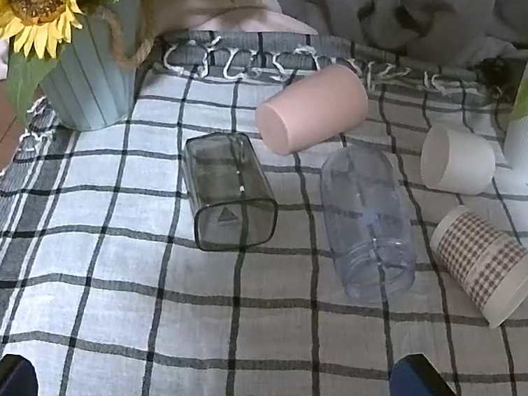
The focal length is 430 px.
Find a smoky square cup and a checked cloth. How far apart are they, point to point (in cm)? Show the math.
Smoky square cup: at (228, 189), depth ≈ 32.7 cm
Checked cloth: at (219, 390), depth ≈ 28.6 cm
Difference across the image ≈ 14.3 cm
Depth difference = 32.7 − 28.6 = 4.1 cm
Straight-line distance = √(difference across the image² + depth difference²) = √(14.3² + 4.1²) = 14.9 cm
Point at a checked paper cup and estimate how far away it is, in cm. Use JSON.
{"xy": [486, 264], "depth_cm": 28.8}
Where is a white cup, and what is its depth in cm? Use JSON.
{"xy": [454, 157], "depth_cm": 36.0}
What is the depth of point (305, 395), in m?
0.282
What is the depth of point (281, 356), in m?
0.301
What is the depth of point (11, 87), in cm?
34.5
